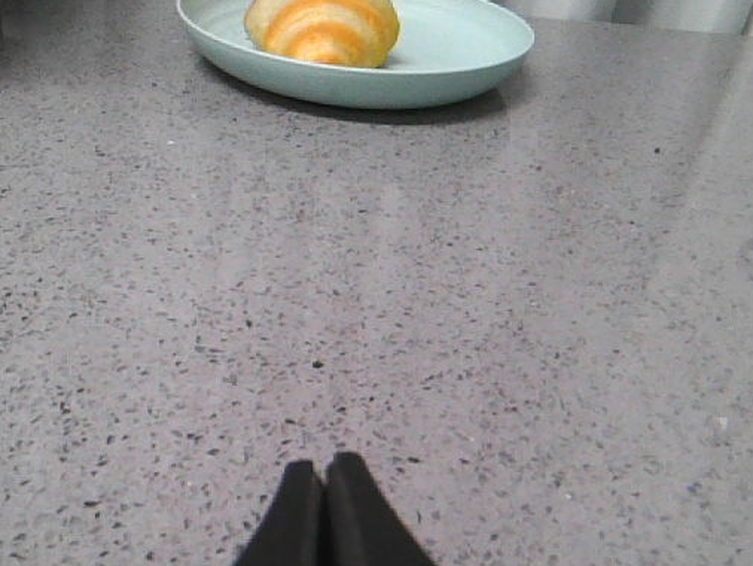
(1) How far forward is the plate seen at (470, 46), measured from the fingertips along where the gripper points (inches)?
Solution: 15.0 in
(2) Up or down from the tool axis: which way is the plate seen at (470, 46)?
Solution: up
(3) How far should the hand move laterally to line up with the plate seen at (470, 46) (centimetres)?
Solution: right 9.3 cm
